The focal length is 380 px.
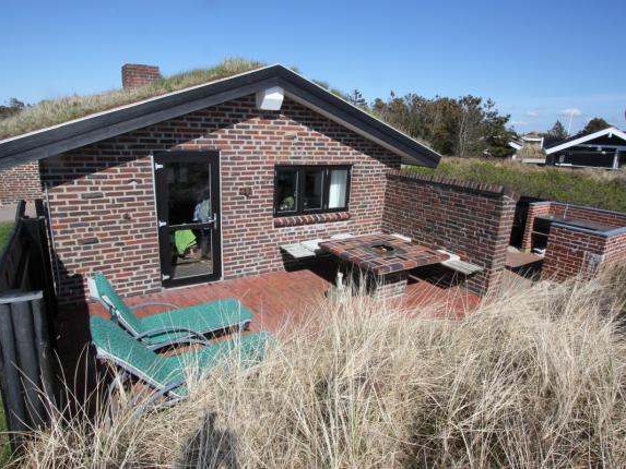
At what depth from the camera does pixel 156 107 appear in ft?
15.8

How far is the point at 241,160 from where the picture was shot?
234 inches

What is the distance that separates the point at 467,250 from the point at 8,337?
5793mm

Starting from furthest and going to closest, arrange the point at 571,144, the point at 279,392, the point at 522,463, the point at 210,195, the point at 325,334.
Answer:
the point at 571,144 > the point at 210,195 > the point at 325,334 > the point at 279,392 > the point at 522,463

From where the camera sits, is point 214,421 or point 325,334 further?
point 325,334

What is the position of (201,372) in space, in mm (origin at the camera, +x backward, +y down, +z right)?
(-3025, 1091, -881)

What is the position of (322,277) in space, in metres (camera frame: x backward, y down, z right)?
(-6.72, 0.75, 0.17)

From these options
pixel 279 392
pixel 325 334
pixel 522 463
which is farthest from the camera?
pixel 325 334

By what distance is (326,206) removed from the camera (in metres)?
7.13

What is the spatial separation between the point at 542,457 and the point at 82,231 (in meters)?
5.34

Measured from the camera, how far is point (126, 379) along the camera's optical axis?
3.35 m

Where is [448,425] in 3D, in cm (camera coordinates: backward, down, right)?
(-255, 126, 89)

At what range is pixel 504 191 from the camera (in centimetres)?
549

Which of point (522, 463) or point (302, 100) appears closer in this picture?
point (522, 463)

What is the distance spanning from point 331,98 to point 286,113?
762 mm

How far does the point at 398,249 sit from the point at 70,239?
4.65 meters

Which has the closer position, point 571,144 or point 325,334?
point 325,334

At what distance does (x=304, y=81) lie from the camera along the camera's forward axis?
5.69m

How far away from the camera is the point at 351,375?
2.70 meters

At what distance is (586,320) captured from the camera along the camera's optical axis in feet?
12.1

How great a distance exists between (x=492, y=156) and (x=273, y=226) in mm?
40931

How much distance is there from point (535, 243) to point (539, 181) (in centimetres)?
883

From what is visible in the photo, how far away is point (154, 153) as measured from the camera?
5.24 m
